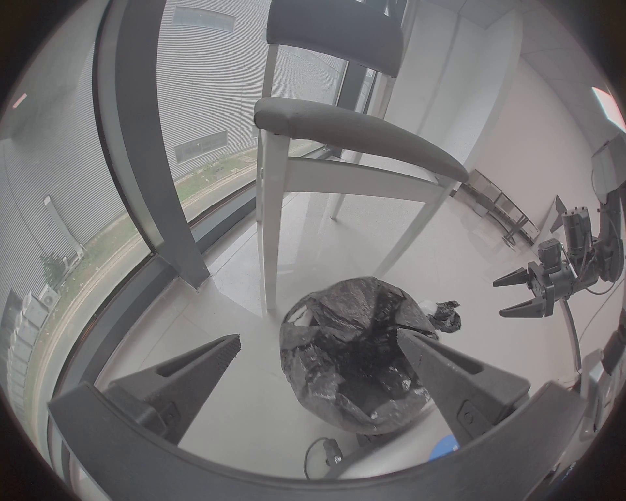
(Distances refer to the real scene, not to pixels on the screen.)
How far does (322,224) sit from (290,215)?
0.455ft

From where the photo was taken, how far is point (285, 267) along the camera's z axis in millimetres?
537

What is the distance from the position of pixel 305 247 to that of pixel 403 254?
45.9 cm

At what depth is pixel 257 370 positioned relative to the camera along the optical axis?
348 millimetres

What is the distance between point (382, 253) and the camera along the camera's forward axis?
0.691 m

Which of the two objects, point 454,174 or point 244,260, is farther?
point 244,260

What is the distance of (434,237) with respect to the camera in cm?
90.1

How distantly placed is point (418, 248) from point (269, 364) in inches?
32.80

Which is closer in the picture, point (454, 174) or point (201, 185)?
point (454, 174)

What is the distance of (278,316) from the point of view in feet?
1.457

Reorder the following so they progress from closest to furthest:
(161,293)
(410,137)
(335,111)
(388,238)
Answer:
1. (335,111)
2. (410,137)
3. (161,293)
4. (388,238)

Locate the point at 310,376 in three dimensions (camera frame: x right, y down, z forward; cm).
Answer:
(-0.3, 14.4, 16.6)

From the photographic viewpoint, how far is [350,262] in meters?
0.621

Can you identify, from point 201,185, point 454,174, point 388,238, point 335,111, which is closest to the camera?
point 335,111

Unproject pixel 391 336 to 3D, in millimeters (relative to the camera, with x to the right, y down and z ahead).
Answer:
(149, 162, 281)

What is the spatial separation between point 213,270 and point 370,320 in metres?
0.473

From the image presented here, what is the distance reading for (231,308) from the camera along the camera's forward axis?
0.430 metres

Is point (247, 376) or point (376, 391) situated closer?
point (376, 391)

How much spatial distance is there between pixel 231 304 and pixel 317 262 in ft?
1.013

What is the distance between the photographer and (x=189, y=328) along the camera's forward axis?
0.365 meters

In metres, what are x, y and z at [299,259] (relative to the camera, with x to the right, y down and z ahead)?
(-0.048, 0.028, 0.575)

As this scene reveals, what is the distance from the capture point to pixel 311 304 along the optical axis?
0.235 meters

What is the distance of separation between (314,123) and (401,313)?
1.001 feet
